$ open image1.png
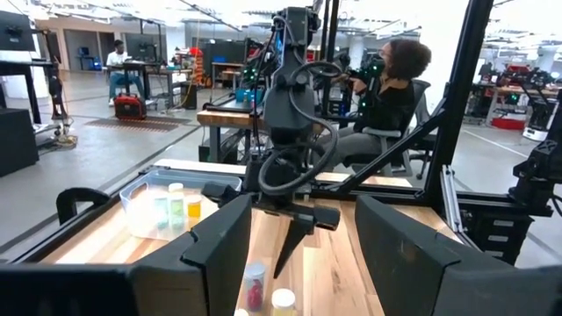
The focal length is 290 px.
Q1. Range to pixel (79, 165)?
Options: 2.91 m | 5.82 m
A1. 2.91 m

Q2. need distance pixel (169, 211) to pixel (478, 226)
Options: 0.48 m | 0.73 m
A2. 0.73 m

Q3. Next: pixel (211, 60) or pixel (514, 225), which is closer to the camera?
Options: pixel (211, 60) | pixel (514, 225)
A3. pixel (514, 225)

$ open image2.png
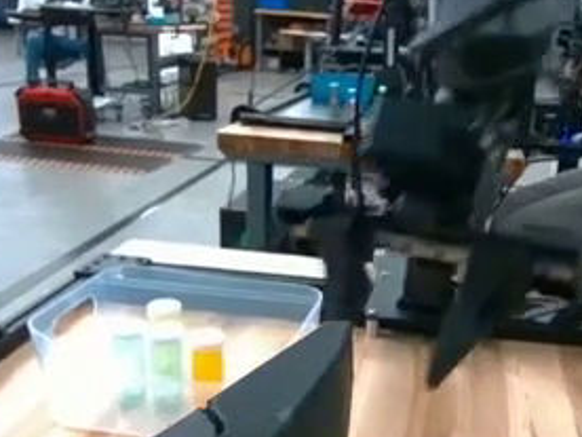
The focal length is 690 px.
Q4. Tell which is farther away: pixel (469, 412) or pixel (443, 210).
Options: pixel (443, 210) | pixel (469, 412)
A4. pixel (469, 412)

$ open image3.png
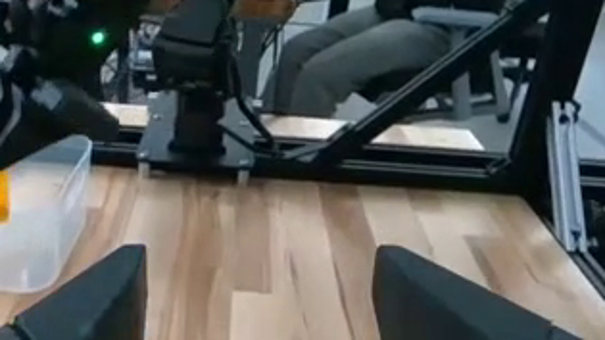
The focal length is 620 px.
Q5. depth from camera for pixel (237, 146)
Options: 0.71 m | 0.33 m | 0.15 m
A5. 0.71 m

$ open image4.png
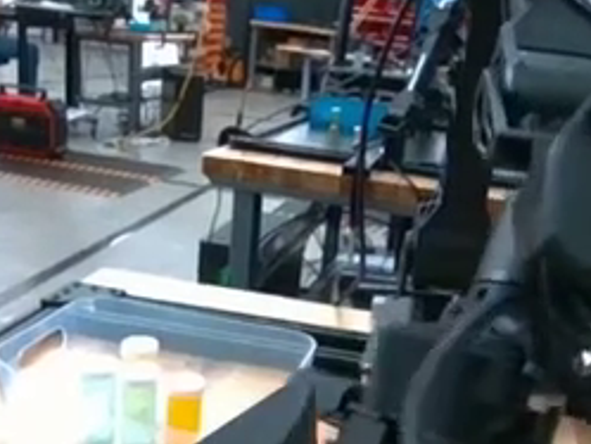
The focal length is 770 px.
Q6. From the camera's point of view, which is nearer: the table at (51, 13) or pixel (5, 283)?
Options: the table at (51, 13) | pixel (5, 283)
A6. pixel (5, 283)

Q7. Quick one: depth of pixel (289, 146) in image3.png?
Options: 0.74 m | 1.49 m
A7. 0.74 m

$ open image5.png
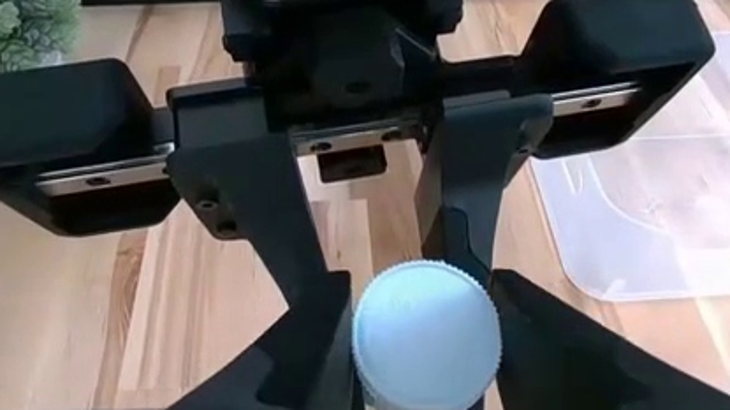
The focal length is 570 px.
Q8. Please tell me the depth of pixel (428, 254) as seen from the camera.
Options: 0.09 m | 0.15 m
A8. 0.15 m

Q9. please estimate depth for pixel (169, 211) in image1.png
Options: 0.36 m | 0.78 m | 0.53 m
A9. 0.53 m

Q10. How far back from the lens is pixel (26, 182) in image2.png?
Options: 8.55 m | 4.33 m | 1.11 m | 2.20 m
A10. 4.33 m

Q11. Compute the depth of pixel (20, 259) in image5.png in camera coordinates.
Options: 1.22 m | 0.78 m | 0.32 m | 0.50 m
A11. 0.32 m

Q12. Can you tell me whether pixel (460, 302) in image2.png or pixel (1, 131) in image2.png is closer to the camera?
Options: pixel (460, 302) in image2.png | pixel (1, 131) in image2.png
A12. pixel (460, 302) in image2.png

